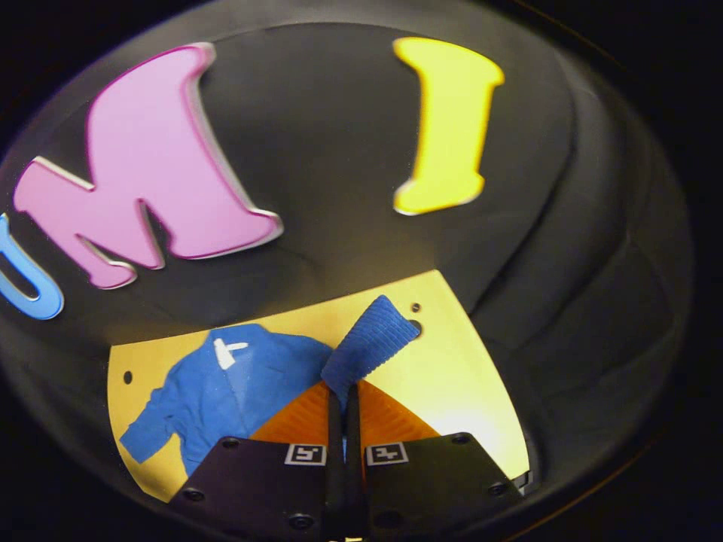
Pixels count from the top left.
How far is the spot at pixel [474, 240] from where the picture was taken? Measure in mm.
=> roughly 522 millimeters
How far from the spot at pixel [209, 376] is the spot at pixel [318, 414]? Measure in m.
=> roughly 0.538 meters
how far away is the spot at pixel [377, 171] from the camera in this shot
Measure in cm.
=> roughly 28.1 centimeters
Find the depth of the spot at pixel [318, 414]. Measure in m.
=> roughly 0.085 meters
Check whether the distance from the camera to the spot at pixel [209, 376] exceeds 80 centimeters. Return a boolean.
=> false
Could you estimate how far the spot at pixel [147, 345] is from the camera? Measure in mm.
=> roughly 487 millimeters
